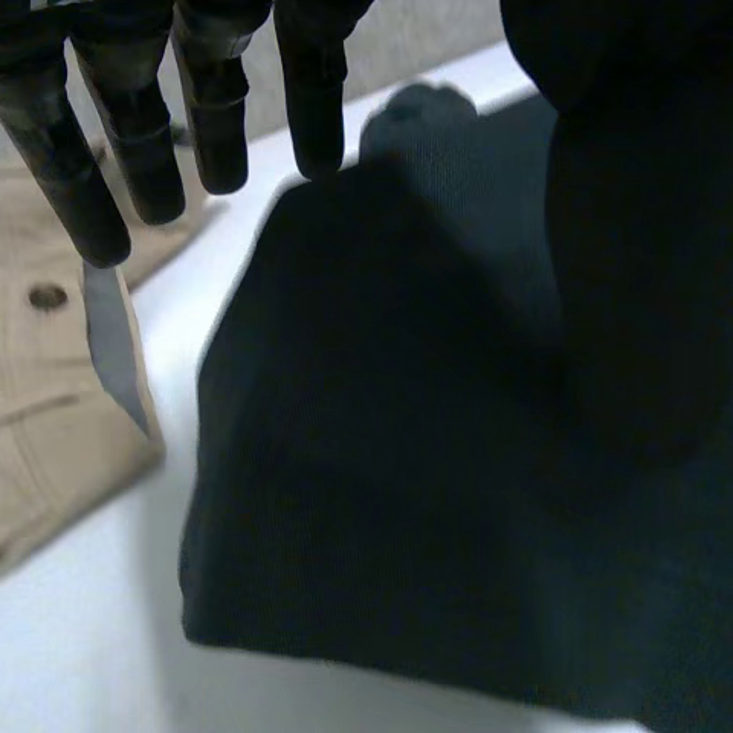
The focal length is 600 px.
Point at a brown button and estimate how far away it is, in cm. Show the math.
Location: (46, 297)
Endpoints: (29, 297), (67, 297)
Size in the image = 67 - 29 = 38 px
Real size ~ 1.8 cm
Depth = focal length * real size / size in the image = 600 * 1.8 / 38 = 28.4 cm
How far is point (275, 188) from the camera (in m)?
0.463
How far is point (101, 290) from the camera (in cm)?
31.7
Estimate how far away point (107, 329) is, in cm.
30.8
